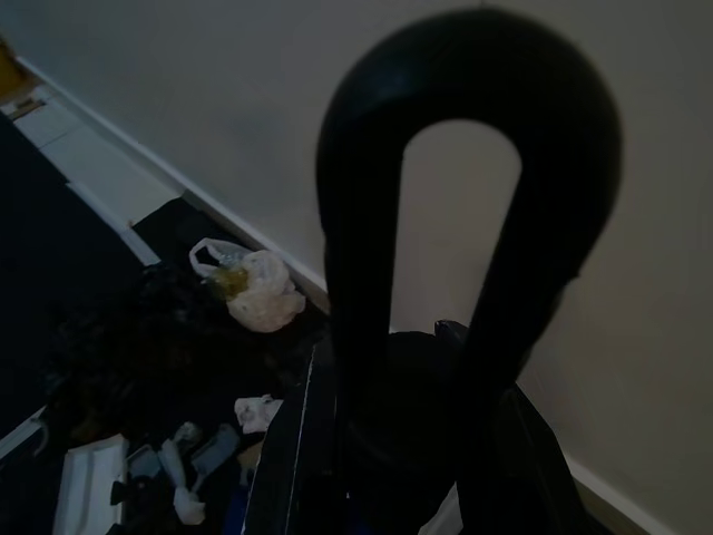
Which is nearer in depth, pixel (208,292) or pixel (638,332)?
Pixel (638,332).

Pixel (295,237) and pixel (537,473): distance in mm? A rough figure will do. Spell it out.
Six hundred sixty-eight millimetres.

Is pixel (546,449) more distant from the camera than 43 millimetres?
Yes.

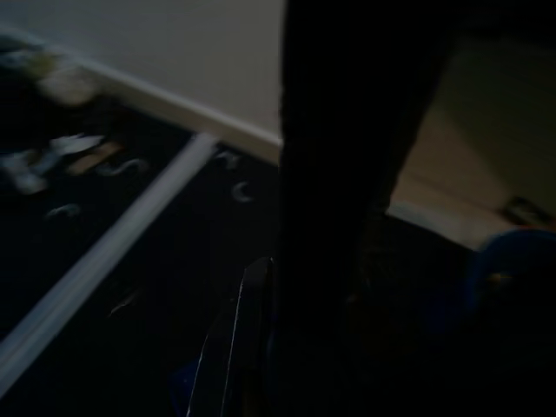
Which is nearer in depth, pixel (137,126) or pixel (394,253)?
Pixel (394,253).

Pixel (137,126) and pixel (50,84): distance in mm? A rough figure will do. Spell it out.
Two hundred forty-six millimetres.

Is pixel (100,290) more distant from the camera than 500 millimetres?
Yes.

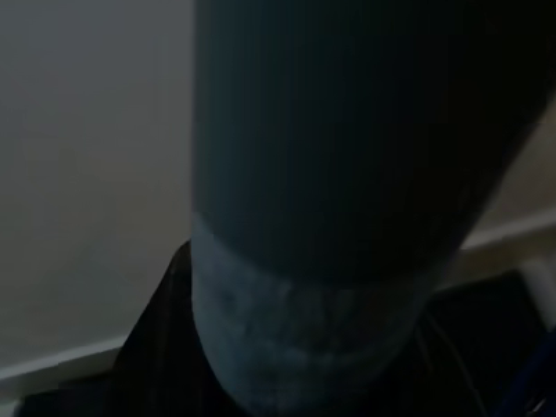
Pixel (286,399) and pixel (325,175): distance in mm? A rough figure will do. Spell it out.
Twenty-eight millimetres.

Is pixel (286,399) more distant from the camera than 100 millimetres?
No.

